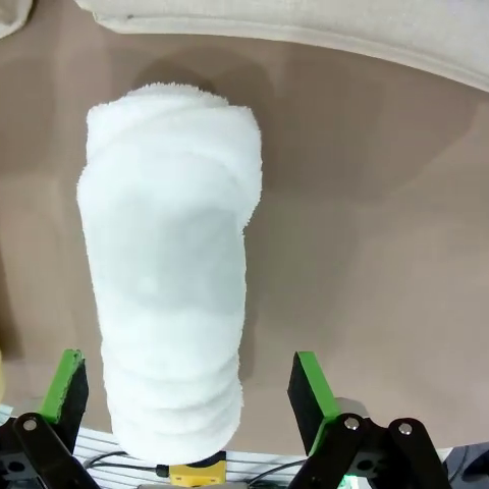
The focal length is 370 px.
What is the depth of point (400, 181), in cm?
19.2
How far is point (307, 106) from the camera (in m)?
0.184
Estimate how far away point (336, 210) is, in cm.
20.5
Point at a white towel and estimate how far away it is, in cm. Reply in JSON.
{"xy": [169, 185], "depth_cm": 13.9}
